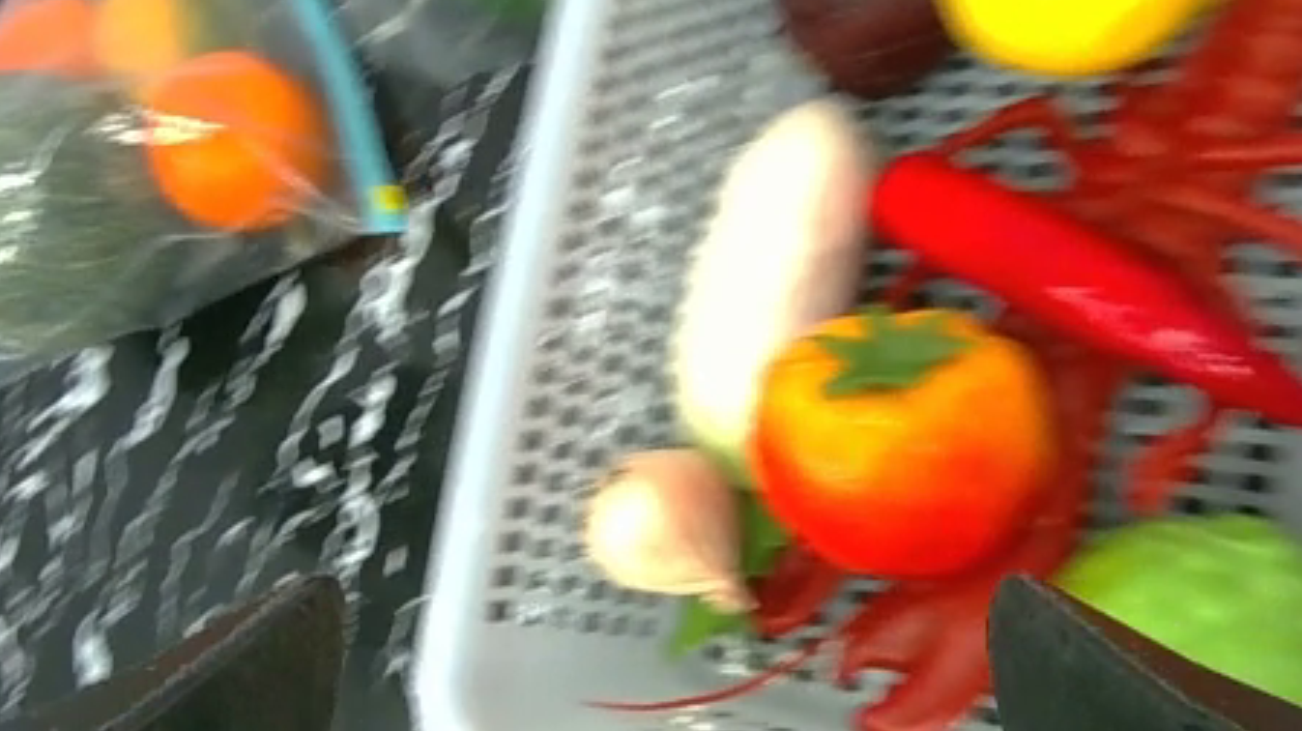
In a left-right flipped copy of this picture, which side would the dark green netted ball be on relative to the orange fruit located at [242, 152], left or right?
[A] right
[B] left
A
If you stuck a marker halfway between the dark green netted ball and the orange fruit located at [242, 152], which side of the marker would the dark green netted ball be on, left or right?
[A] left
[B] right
A
